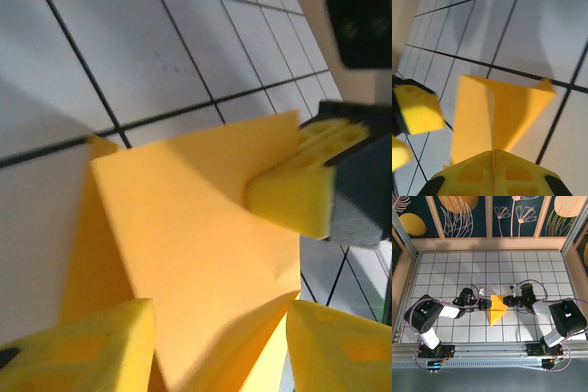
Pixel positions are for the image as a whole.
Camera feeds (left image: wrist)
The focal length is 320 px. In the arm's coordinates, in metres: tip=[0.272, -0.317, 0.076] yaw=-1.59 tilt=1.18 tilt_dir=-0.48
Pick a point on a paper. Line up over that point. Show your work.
Paper: at (191, 238)
Going straight down, the gripper lands at: (158, 324)
Offset right in the picture ≈ 0.002 m
Offset up in the picture ≈ 0.030 m
Picture right, in the arm's axes = (cos(yaw), sin(yaw)) = (cos(-1.59), sin(-1.59)) = (-0.019, -1.000)
Picture up, in the arm's axes = (-sin(yaw), cos(yaw)) = (1.000, -0.019)
Move = offset right × picture right + offset up × picture up = 0.002 × (-0.019, -1.000) + 0.030 × (1.000, -0.019) = (0.030, -0.003) m
Target = tip + move = (0.272, -0.317) + (0.030, -0.003) = (0.302, -0.320) m
Length of the move = √(0.030² + (-0.003)²) = 0.030 m
Lined up before the move (within 0.02 m)? 0.030 ≥ 0.02, so no
